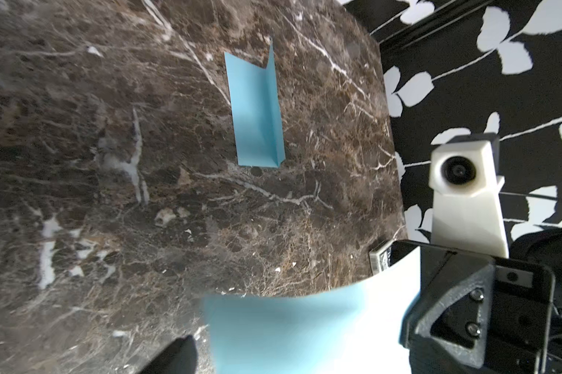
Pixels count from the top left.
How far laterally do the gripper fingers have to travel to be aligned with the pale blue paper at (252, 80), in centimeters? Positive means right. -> -6.2
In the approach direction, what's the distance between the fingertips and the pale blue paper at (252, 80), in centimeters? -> 26.9
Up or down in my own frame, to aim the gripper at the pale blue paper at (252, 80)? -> up
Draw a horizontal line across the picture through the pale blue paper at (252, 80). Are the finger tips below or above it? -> below
